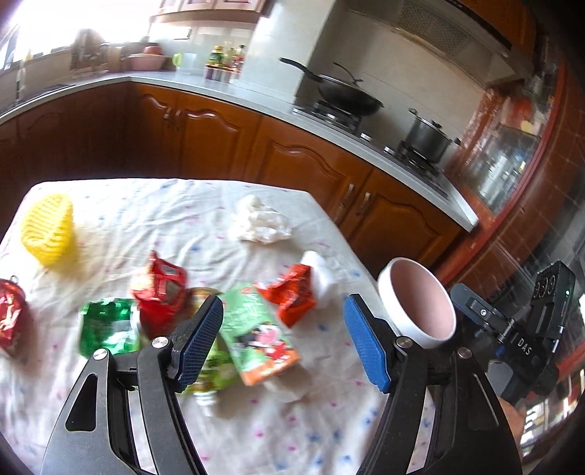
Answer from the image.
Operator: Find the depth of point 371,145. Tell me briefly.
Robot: 77 centimetres.
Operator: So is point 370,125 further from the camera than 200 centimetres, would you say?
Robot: No.
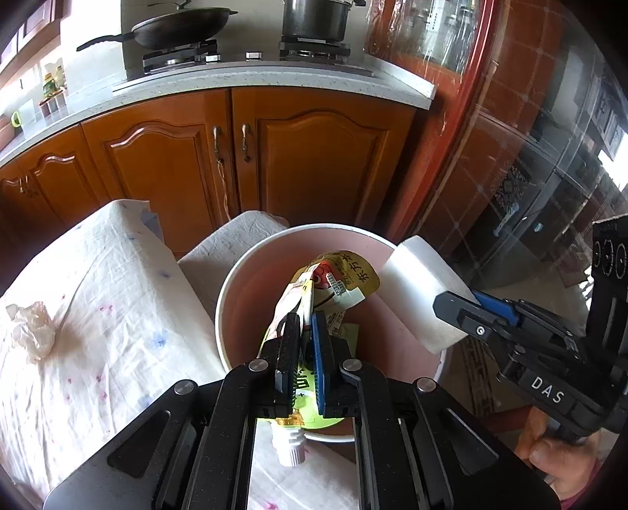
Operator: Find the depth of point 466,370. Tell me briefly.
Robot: 79 centimetres.
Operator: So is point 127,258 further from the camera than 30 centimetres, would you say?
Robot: No.
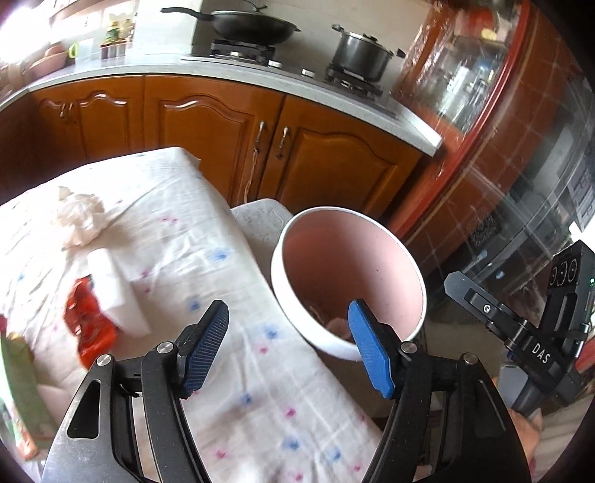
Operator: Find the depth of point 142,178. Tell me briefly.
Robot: 27 centimetres.
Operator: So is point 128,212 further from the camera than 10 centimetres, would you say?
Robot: Yes.
